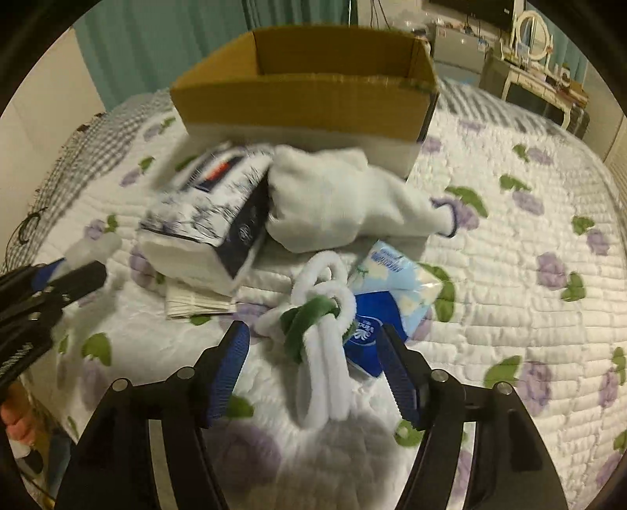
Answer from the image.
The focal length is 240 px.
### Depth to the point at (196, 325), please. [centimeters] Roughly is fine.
15cm

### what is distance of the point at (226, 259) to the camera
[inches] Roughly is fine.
5in

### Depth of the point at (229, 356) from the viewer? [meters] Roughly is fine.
0.09m

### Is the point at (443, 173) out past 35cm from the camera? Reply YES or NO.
NO

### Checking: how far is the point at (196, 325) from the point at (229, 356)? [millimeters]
81mm

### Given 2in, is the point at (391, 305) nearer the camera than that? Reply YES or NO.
NO

